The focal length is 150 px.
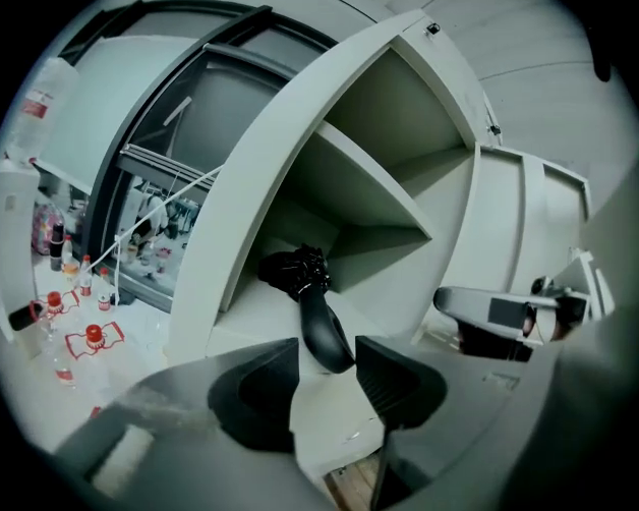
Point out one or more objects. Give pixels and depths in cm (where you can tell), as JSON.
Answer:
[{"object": "locker", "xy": [247, 199], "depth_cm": 7.6}, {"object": "umbrella", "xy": [314, 318]}]

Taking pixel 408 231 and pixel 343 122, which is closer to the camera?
pixel 408 231

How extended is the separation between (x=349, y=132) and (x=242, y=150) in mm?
444

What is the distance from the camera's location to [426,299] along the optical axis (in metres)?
0.203

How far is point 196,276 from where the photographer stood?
0.074 meters

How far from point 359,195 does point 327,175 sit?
0.067 m

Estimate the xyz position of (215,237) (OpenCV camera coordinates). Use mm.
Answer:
(-57, -10, 74)

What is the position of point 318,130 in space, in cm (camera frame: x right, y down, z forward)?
(-0.1, -12.8, 13.2)

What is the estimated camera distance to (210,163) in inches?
23.82

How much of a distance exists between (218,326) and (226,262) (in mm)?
58

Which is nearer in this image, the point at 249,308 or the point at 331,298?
the point at 249,308

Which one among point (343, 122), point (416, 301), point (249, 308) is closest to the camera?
point (249, 308)

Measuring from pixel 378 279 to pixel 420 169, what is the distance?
0.298 meters

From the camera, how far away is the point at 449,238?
206mm

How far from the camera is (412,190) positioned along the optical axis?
1.049 feet

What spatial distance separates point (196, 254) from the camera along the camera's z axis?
0.072 meters

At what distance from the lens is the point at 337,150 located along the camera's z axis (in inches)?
5.86

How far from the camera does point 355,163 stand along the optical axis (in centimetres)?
15.7
